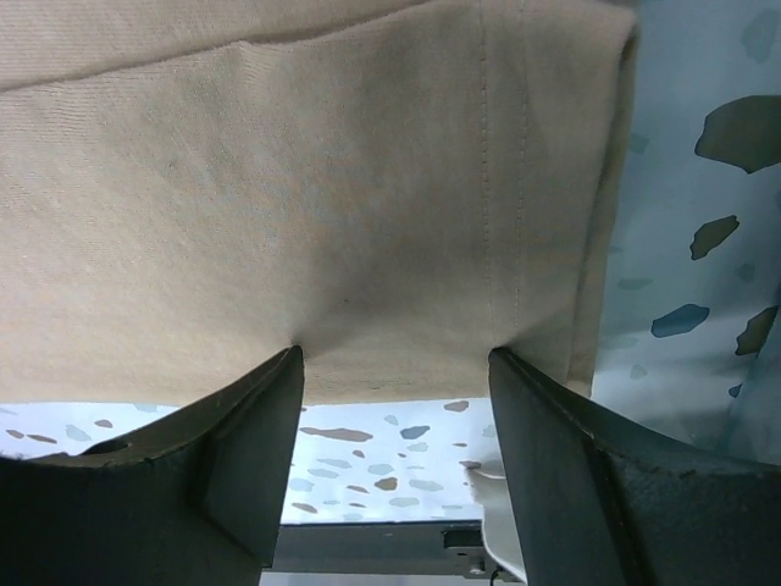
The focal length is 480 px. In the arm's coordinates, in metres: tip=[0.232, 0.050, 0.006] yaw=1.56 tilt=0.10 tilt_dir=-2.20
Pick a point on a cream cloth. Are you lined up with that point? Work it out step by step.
Cream cloth: pixel (372, 183)
Going straight down, the gripper lands at: (395, 358)
Gap right in the image: about -0.005 m
Gap up in the image: about 0.064 m
Image right, in the arm's axes = (cos(yaw), sin(yaw)) = (cos(1.56), sin(1.56)) = (0.011, 1.000)
Image up, in the arm's axes = (-sin(yaw), cos(yaw)) = (-1.000, 0.011)
Move = gap right * image right + gap up * image up = -0.005 * (0.011, 1.000) + 0.064 * (-1.000, 0.011) = (-0.064, -0.004) m
Target = tip + move = (0.232, 0.050) + (-0.064, -0.004) = (0.168, 0.046) m
Distance to move = sqrt((-0.064)^2 + (-0.004)^2) = 0.064 m
Lined up (within 0.02 m)? 0.064 >= 0.02, so no
